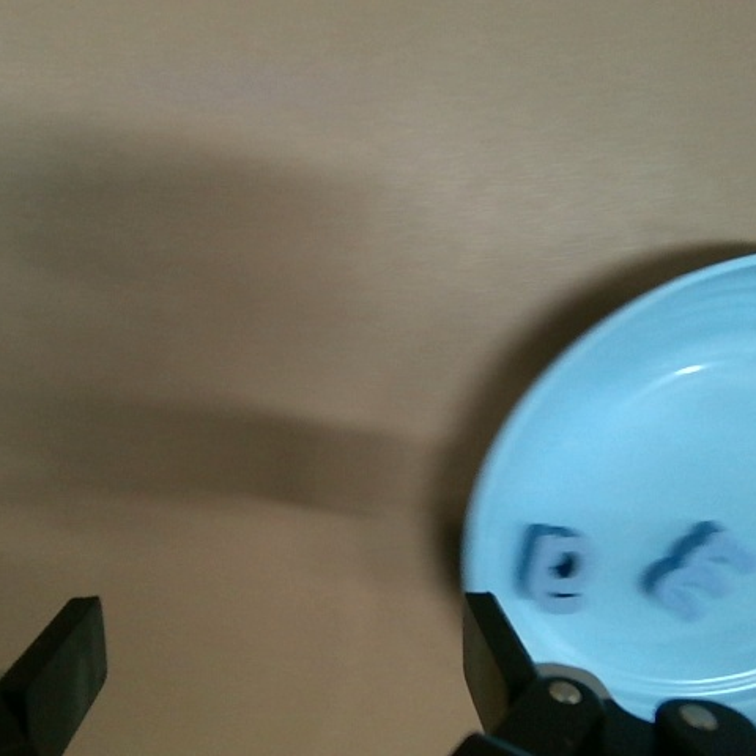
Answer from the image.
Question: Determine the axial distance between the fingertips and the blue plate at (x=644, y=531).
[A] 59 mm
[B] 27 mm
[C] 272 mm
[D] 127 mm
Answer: A

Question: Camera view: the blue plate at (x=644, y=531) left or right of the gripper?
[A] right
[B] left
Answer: A

